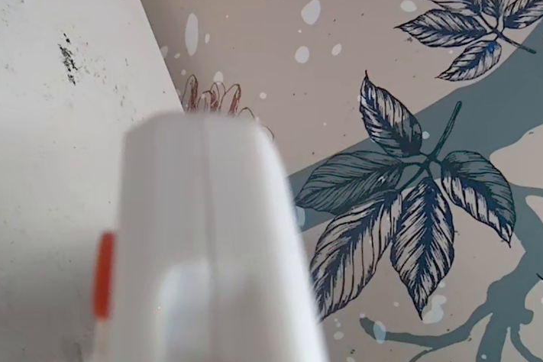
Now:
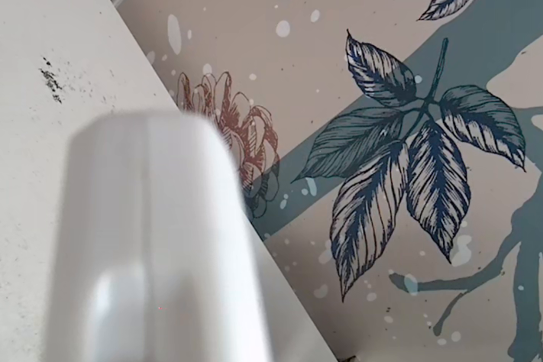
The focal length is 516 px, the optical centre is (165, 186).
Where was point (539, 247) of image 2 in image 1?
[509, 321]
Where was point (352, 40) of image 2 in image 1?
[368, 82]
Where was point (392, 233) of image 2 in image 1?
[371, 278]
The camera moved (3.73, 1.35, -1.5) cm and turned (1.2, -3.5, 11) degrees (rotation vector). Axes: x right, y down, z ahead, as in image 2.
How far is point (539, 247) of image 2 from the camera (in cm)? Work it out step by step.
In image 1: (509, 321)
Lens distortion: small, but non-square pixels can throw off triangulation
Depth ≈ 66.9 cm
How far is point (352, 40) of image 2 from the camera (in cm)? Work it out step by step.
In image 1: (368, 82)
Lens distortion: small, but non-square pixels can throw off triangulation
Depth ≈ 75.5 cm
